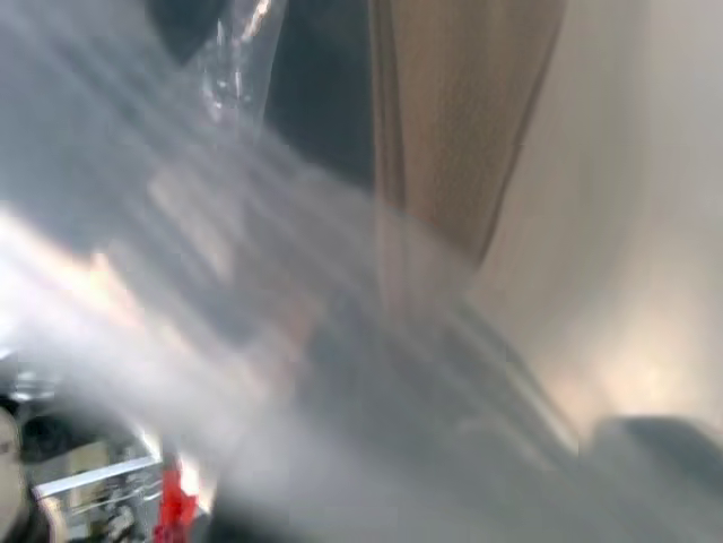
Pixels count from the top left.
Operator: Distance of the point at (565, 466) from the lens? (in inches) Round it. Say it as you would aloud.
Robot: Five inches
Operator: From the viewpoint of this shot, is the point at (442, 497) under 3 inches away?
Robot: No
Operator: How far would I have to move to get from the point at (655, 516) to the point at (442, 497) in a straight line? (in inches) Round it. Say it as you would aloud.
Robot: Two inches
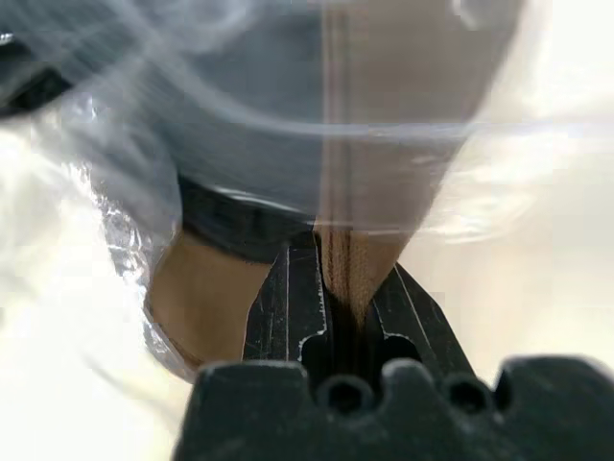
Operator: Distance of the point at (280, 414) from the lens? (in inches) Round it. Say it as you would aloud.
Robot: Two inches
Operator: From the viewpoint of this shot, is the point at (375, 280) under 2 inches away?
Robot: No
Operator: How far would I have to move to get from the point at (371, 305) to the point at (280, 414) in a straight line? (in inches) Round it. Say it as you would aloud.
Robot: One inch
